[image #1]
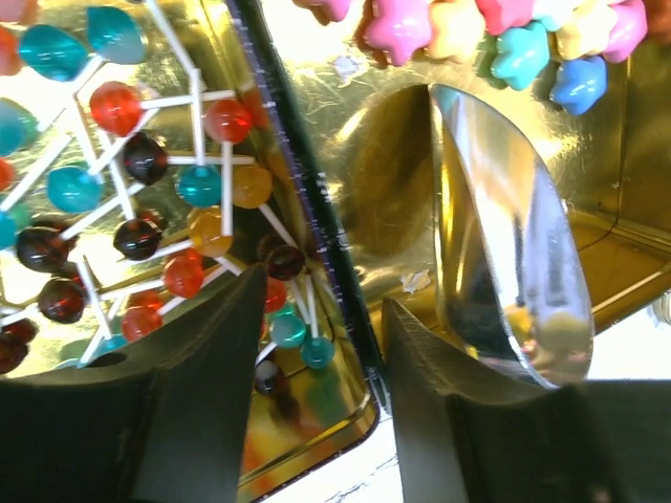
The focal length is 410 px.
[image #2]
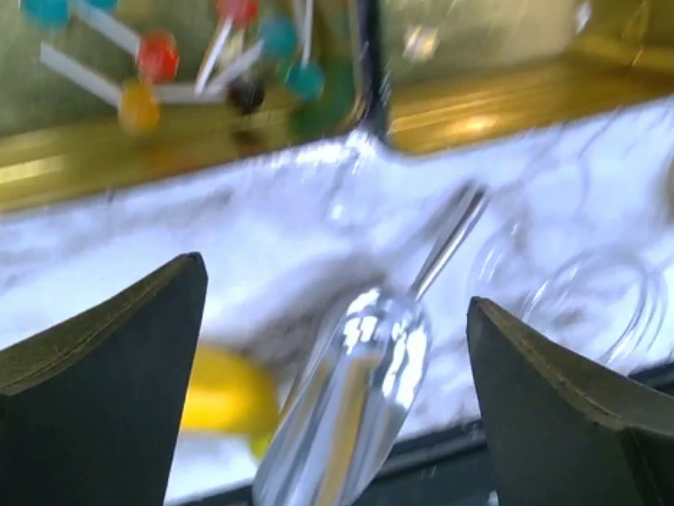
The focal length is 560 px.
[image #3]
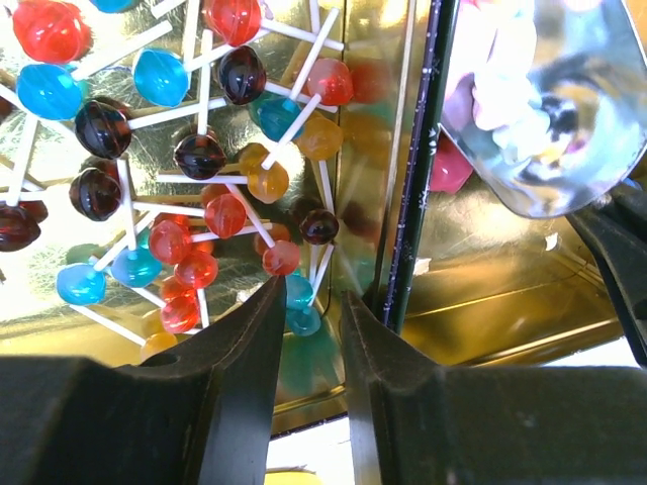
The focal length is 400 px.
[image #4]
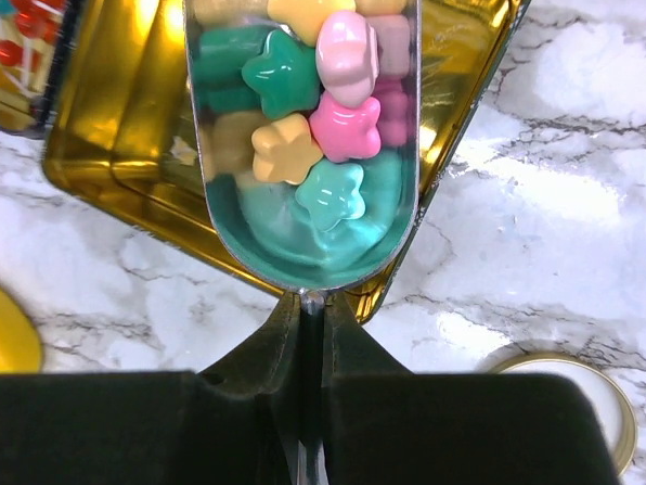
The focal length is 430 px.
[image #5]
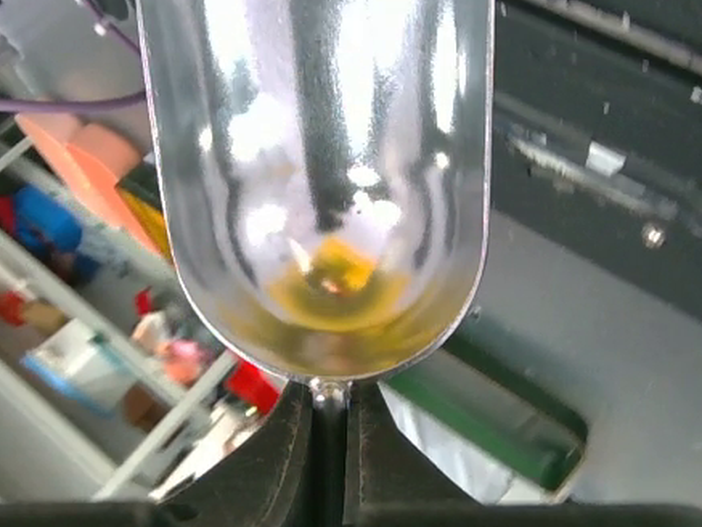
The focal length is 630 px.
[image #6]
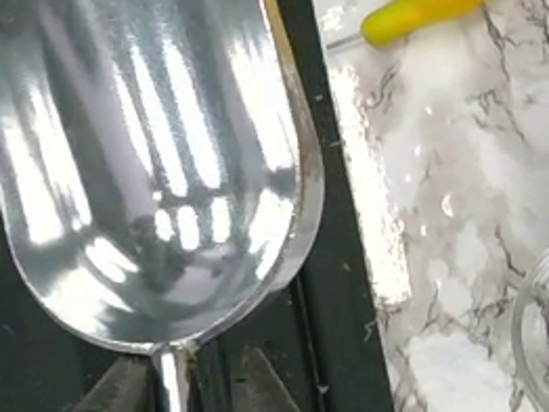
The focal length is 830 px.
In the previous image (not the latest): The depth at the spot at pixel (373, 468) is 8.4 cm.
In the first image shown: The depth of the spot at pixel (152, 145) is 12.3 cm.
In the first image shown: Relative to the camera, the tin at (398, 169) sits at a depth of 16.9 cm.
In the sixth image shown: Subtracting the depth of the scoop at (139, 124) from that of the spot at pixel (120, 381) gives -3.6 cm.
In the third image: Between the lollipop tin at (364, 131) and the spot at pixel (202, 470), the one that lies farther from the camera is the lollipop tin at (364, 131).
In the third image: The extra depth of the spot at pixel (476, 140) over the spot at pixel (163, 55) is 2.5 cm.
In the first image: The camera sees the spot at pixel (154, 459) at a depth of 6.0 cm.
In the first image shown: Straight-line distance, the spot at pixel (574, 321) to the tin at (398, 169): 8.5 cm.
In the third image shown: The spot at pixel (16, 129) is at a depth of 11.1 cm.
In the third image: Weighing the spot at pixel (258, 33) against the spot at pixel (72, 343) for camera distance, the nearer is the spot at pixel (258, 33).
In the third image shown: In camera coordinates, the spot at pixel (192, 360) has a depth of 8.1 cm.
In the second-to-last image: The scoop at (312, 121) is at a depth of 12.3 cm.
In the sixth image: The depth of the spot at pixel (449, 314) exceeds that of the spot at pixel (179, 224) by 22.1 cm.
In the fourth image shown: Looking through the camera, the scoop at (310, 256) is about 12.4 cm away.
